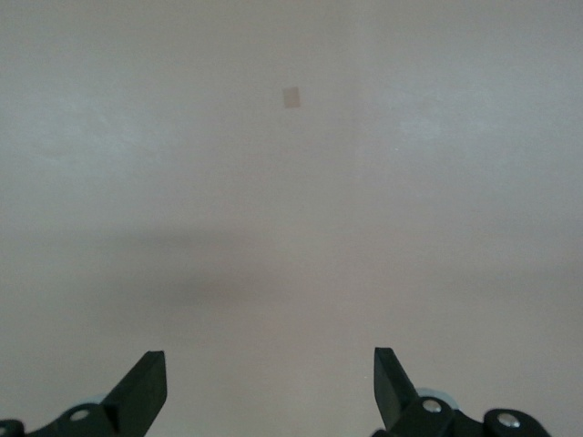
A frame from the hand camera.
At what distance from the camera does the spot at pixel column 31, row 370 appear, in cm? 61.8
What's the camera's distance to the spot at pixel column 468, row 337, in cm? 58.2
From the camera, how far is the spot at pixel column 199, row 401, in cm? 61.9
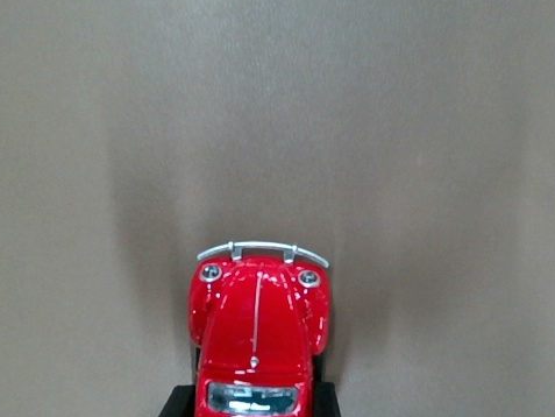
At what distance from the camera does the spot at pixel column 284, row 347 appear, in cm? 12.8
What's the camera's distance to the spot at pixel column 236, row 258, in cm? 14.3
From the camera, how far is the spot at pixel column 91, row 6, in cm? 15.0
